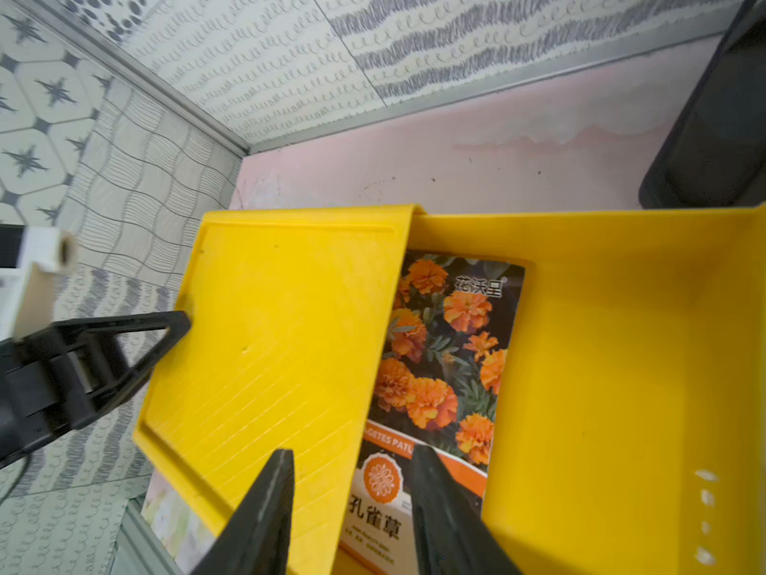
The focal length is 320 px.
end effector approach offset of the glossy orange-marigold seed bag @ (440, 349) (m) ... 0.091
the glossy orange-marigold seed bag @ (440, 349) left or right of hand ... right
